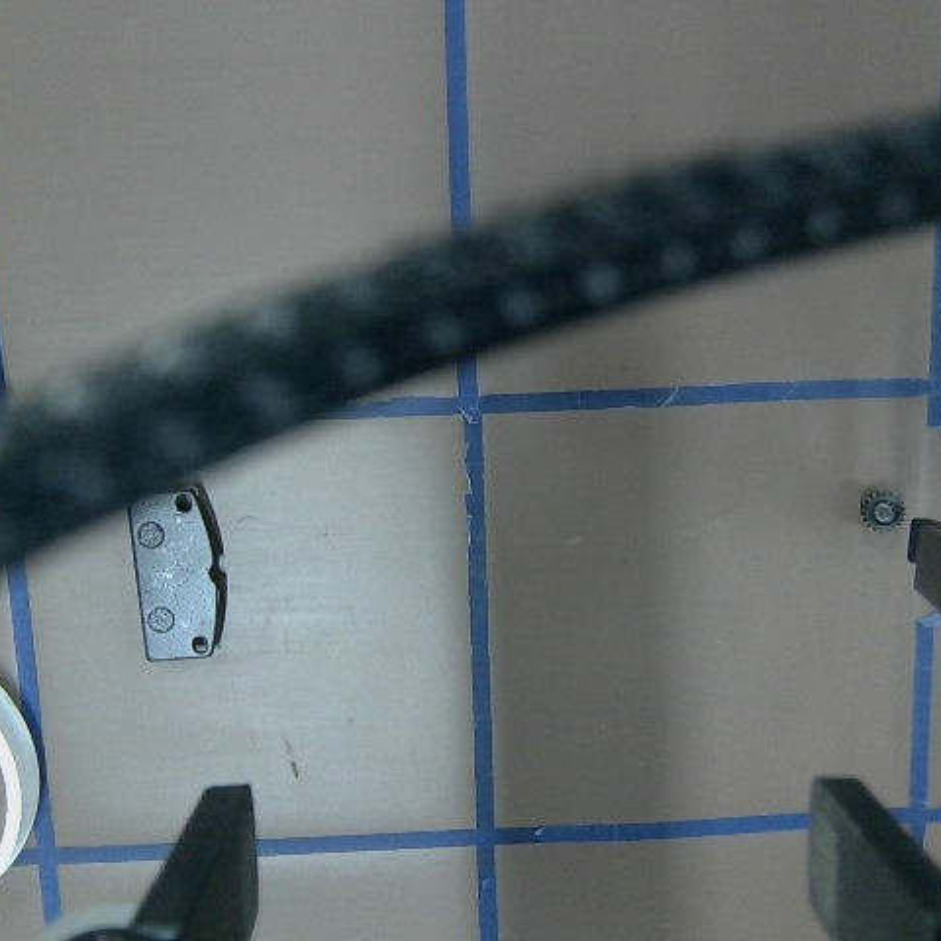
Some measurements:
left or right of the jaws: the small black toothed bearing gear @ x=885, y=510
Right
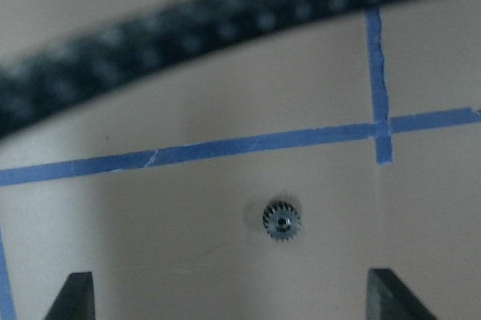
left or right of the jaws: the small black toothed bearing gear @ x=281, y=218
Right
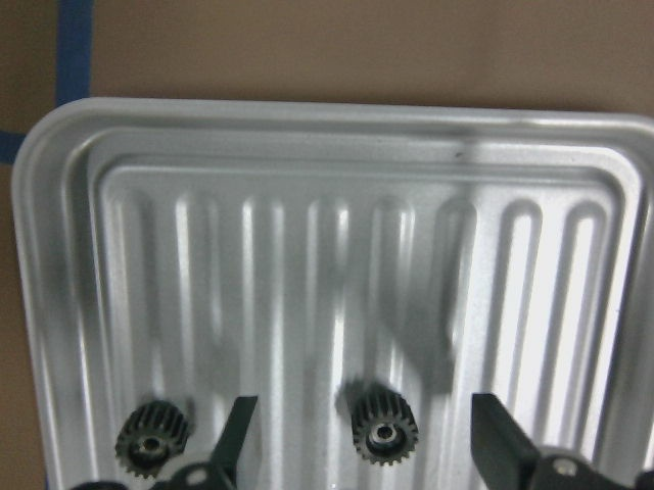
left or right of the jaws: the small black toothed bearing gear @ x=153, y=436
Left
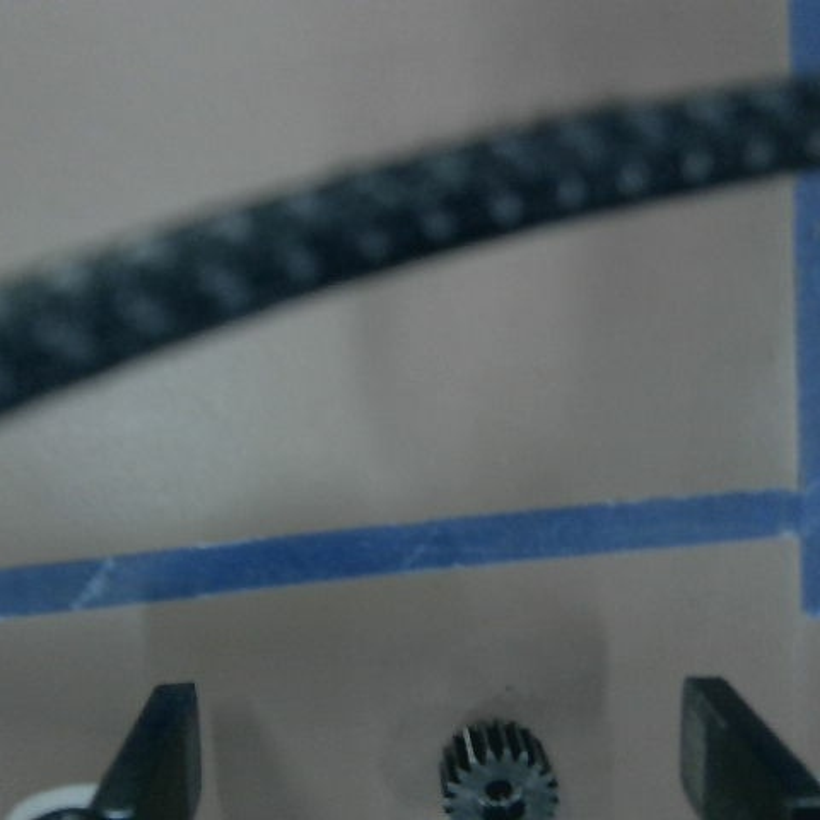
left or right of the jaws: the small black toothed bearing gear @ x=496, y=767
Right
